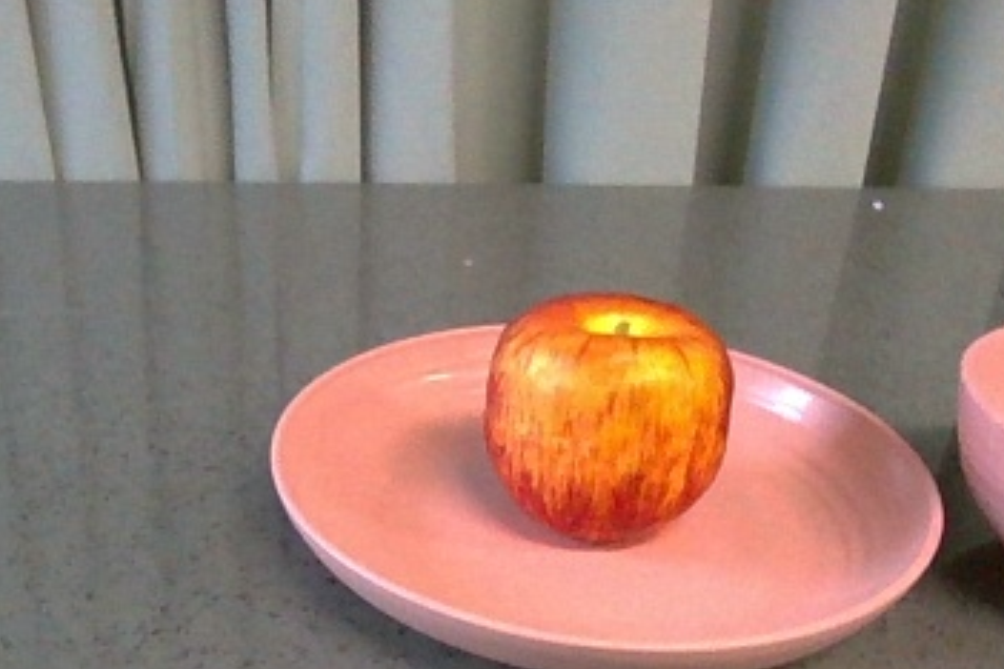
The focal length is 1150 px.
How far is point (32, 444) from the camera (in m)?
0.40
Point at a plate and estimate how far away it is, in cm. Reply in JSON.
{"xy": [813, 530], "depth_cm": 33.1}
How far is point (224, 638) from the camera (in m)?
0.30
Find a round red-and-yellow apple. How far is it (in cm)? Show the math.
Position in the image: (610, 387)
Opposite edges: (591, 540), (620, 296)
Size in pixels = sqrt((620 - 591)^2 + (540 - 296)^2) = 246 px
Actual size ≈ 6.7 cm
Depth = focal length * actual size / size in pixels = 1150 * 6.7 / 246 = 31.3 cm
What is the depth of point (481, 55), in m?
0.69
